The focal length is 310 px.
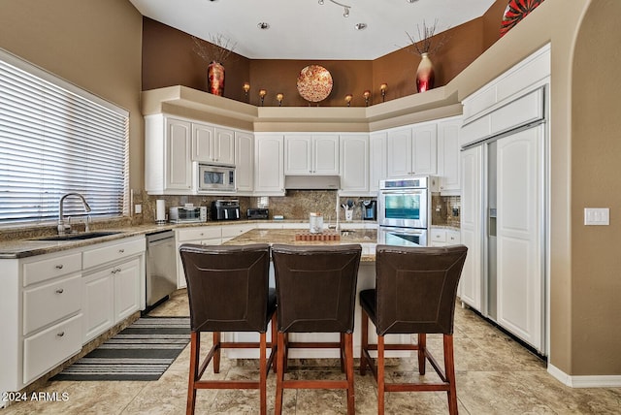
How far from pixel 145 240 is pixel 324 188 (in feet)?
9.09

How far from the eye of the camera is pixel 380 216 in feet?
15.3

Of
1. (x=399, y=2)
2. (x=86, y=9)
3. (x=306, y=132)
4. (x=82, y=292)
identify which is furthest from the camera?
(x=306, y=132)

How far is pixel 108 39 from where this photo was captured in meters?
3.49

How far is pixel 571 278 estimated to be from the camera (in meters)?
2.03

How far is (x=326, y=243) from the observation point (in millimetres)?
2143

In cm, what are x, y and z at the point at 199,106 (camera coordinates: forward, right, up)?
(437, -154, 141)

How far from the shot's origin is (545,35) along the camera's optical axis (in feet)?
7.27

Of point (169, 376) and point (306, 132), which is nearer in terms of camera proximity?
point (169, 376)

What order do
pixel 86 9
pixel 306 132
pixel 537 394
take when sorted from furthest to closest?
1. pixel 306 132
2. pixel 86 9
3. pixel 537 394

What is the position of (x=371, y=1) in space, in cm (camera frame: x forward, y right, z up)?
(376, 72, 246)

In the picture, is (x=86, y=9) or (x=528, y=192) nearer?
(x=528, y=192)

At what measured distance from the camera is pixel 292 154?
514 centimetres

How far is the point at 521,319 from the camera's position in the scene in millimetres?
2516

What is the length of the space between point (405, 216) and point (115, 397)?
3.59 meters

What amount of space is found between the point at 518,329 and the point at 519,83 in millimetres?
1979

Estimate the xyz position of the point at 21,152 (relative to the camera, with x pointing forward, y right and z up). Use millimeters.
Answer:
(2496, -2291, 435)

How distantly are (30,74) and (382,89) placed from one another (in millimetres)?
4288

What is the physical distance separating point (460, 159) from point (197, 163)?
11.4 feet

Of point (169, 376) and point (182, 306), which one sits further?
point (182, 306)

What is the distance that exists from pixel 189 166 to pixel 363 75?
324 cm

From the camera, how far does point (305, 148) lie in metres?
5.14

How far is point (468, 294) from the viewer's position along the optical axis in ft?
11.2
